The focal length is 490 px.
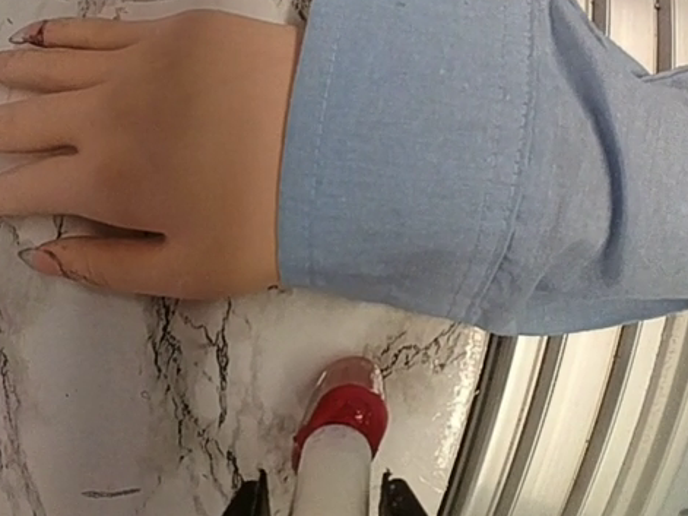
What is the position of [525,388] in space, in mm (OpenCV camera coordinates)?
(61, 44, 155)

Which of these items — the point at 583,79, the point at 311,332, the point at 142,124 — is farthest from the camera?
the point at 311,332

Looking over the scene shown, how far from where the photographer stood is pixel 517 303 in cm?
12.9

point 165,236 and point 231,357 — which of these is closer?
point 165,236

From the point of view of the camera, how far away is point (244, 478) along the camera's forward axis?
160 mm

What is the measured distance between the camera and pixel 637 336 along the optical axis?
0.500 feet

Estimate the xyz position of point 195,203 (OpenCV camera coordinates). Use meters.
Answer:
(-0.039, -0.014, 0.124)

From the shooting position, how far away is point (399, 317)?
153 mm

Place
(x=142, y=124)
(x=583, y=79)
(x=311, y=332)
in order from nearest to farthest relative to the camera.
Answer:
(x=583, y=79)
(x=142, y=124)
(x=311, y=332)

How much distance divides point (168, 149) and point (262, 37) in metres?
0.039

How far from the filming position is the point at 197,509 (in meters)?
0.162

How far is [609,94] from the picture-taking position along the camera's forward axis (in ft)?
0.320

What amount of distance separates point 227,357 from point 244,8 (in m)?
0.116

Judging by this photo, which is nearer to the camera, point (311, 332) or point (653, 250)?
point (653, 250)

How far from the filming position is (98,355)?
6.26 inches

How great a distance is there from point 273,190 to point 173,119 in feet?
0.111

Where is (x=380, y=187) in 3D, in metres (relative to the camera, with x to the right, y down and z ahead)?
(0.008, -0.016, 0.114)

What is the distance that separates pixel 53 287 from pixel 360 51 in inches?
5.26

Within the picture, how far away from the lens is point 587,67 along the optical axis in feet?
0.330

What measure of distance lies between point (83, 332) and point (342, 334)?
0.092 metres

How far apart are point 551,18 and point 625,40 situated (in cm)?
6.3

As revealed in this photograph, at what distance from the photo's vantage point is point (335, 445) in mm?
101

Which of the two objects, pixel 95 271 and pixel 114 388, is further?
pixel 114 388
